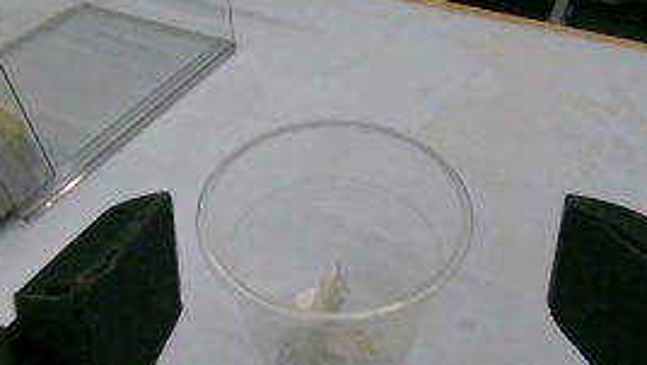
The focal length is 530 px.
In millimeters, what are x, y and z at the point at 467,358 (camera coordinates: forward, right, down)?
(203, 56, 69)

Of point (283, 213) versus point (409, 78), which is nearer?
point (283, 213)

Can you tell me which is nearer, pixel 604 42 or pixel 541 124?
pixel 541 124

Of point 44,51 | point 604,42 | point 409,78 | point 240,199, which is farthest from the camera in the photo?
point 604,42

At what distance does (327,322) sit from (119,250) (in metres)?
0.064

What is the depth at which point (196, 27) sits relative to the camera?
1.083 feet

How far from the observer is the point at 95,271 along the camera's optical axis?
6.9 centimetres

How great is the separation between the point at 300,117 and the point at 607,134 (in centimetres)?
17.9

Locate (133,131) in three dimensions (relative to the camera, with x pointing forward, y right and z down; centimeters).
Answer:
(30.5, -11.0, -2.9)

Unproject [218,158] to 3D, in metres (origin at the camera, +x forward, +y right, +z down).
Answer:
(0.292, -0.058, -0.013)

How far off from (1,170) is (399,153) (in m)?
0.185

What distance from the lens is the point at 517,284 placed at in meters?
0.229

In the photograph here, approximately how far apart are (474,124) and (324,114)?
0.089 metres

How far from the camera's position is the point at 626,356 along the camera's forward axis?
78 millimetres

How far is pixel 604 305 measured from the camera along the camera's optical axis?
0.270ft

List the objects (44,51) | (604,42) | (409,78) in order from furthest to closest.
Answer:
(604,42), (409,78), (44,51)

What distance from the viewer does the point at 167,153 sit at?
0.971 feet

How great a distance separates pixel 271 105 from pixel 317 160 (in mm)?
169

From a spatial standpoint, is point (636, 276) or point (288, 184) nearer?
point (636, 276)

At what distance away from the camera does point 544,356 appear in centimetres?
20.3

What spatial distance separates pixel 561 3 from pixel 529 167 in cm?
160.3

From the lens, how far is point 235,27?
1.314 feet

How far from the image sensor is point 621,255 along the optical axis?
0.258 ft
